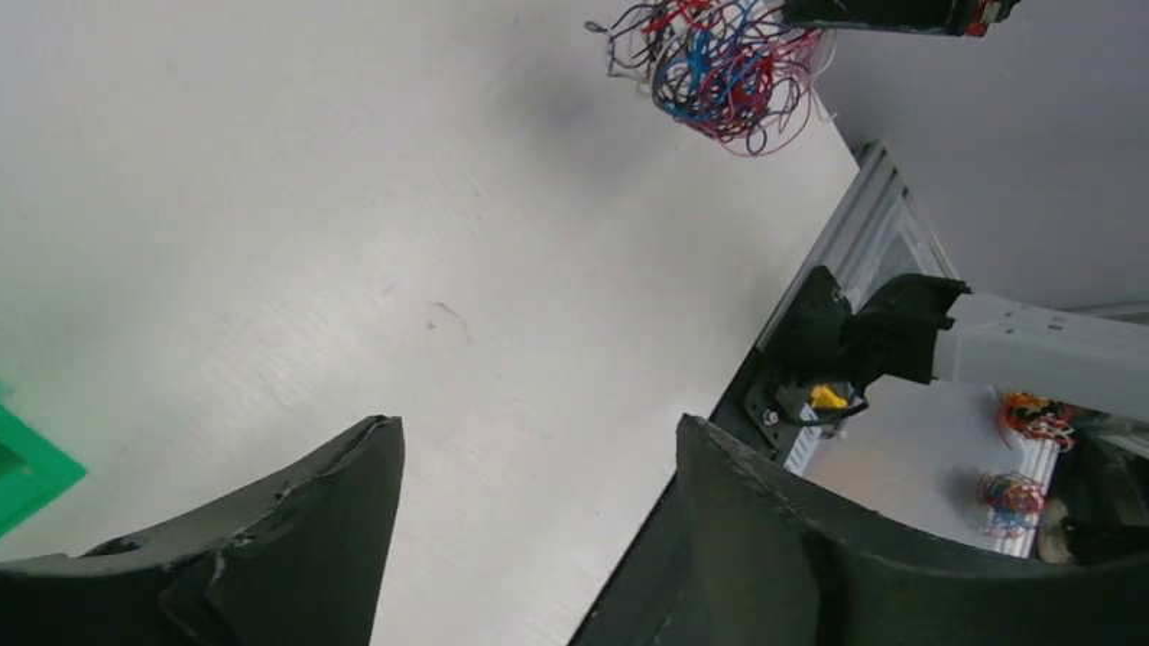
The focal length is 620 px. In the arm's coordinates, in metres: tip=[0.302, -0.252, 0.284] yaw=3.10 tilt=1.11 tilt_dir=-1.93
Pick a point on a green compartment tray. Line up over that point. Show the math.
Green compartment tray: pixel (10, 490)
Where the gripper would land: (312, 436)
Offset right in the picture ≈ -0.134 m
Offset up in the picture ≈ -0.026 m
Picture right, in the arm's axes = (cos(yaw), sin(yaw)) = (cos(3.10), sin(3.10)) = (-0.999, 0.042)
Picture up, in the arm's axes = (-sin(yaw), cos(yaw)) = (-0.042, -0.999)
Move = offset right × picture right + offset up × picture up = -0.134 × (-0.999, 0.042) + (-0.026) × (-0.042, -0.999) = (0.135, 0.020) m
Target = tip + move = (0.302, -0.252) + (0.135, 0.020) = (0.437, -0.232) m
Length of the move = √(0.135² + 0.020²) = 0.136 m
Lined up to begin with (within 0.02 m)? 0.136 ≥ 0.02, so no
